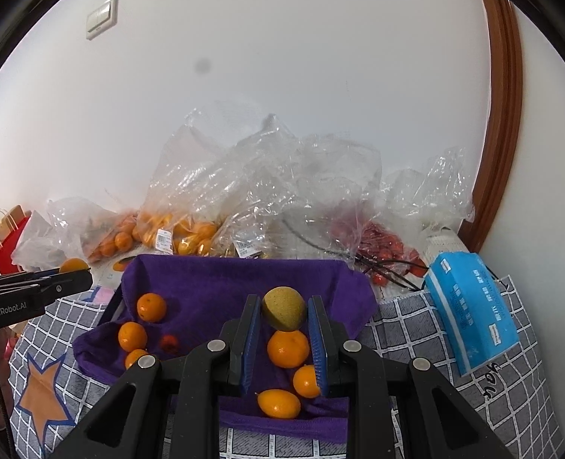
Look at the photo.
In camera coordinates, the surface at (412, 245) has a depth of 330 millimetres.
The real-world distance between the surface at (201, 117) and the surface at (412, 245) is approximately 412 millimetres.
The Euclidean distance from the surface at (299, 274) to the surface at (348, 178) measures 139 millimetres.
